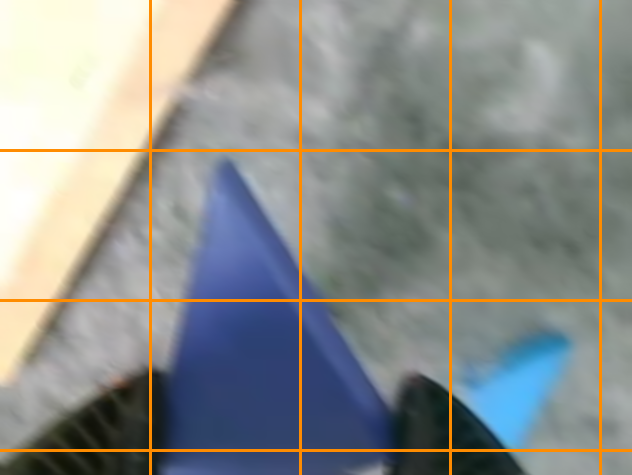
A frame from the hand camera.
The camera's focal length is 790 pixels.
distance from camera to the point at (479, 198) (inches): 6
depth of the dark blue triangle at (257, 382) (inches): 4
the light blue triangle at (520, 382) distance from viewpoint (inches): 7
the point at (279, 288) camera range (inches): 4
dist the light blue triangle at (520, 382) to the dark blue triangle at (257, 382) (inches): 3
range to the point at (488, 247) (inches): 6
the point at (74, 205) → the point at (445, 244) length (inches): 3
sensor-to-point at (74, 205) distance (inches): 6
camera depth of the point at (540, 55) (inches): 6
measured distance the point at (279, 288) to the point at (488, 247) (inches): 3
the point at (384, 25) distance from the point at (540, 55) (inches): 1
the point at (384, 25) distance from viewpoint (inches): 6
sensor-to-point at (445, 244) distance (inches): 6
